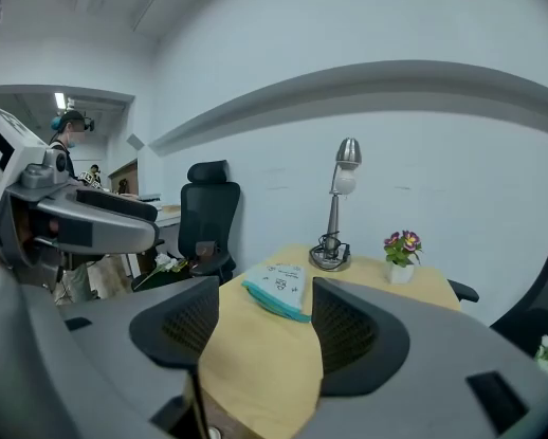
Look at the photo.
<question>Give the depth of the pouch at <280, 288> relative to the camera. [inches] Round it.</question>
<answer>The camera sees the pouch at <280, 288> at a depth of 14 inches.</answer>
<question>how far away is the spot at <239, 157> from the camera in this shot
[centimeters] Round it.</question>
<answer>In camera coordinates, the spot at <239, 157> has a depth of 99 centimeters.</answer>
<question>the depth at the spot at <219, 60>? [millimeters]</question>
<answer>The spot at <219, 60> has a depth from the camera of 732 millimeters.</answer>
